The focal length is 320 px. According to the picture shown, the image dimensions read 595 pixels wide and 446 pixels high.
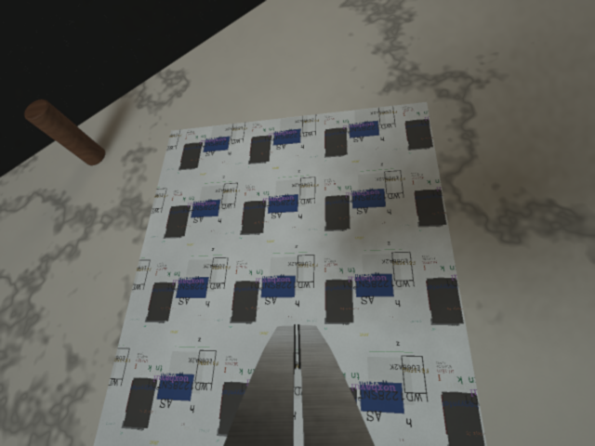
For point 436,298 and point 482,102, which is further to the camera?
point 482,102

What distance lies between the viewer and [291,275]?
0.674 ft

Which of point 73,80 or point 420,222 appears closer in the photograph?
point 420,222

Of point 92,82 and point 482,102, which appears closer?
point 482,102

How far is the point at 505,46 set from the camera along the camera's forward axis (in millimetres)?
249

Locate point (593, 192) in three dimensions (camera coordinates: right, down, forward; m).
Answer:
(0.175, -0.018, 0.191)

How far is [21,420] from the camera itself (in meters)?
0.200

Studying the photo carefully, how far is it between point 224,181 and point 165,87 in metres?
0.133

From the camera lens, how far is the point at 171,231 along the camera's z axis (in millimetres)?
237

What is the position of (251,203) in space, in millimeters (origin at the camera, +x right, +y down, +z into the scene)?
(-33, -14, 234)

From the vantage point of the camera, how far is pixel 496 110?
0.745 ft

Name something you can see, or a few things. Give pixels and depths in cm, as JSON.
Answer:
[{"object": "cylinder", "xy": [64, 132], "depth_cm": 24.6}]

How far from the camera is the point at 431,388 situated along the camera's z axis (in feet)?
0.545

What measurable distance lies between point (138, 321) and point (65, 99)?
0.473m

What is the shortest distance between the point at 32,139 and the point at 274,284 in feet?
1.794

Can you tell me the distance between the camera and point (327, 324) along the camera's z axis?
0.189 meters

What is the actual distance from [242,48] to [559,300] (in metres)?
0.314

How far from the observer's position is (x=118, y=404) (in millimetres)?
193
